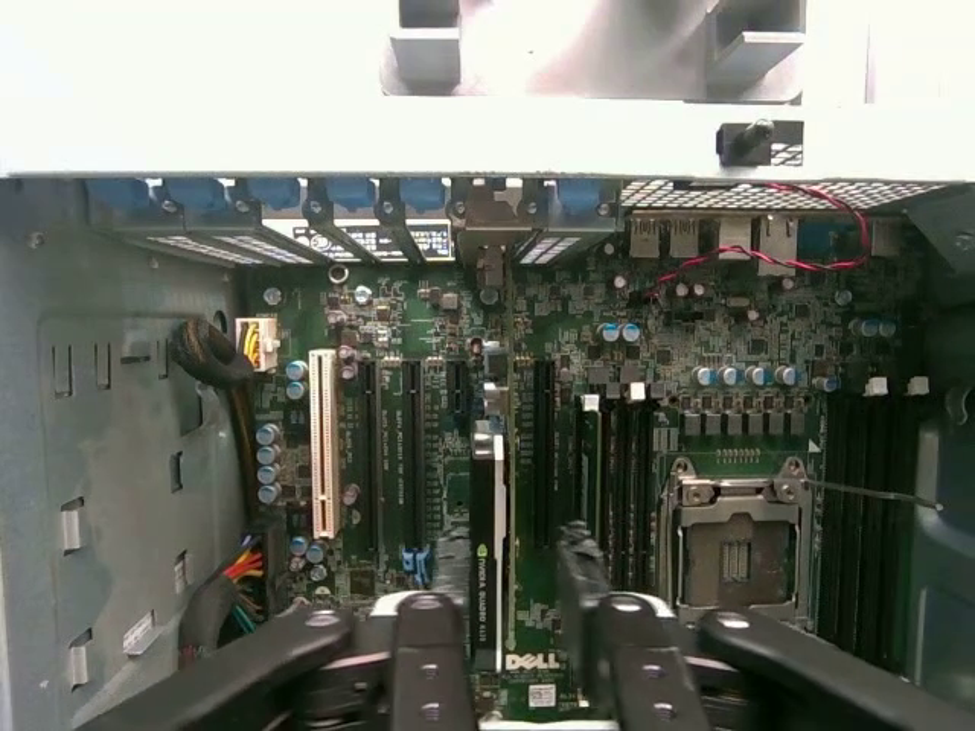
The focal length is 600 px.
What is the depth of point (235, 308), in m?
0.27
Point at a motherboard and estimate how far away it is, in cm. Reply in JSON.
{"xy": [597, 427], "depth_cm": 25.6}
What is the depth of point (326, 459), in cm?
26.9
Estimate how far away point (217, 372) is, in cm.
21.9
